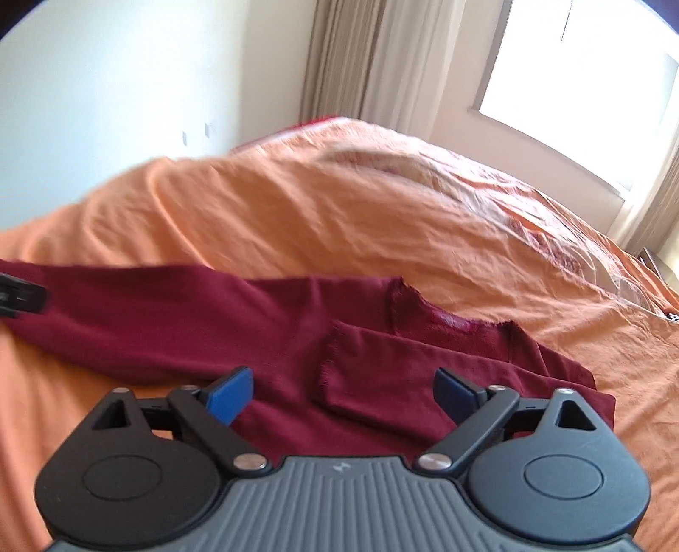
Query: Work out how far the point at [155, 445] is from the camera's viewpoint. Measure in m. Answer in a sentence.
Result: From the lens, the point at [155, 445] is about 0.056 m away.
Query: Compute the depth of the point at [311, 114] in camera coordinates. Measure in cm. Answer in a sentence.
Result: The distance between the lens and the point at [311, 114] is 239.2 cm.
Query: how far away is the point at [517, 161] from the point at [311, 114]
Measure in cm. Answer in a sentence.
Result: The point at [311, 114] and the point at [517, 161] sit about 173.9 cm from each other.
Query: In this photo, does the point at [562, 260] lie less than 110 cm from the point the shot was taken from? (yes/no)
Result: Yes.
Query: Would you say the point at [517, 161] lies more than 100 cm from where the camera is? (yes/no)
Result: Yes.
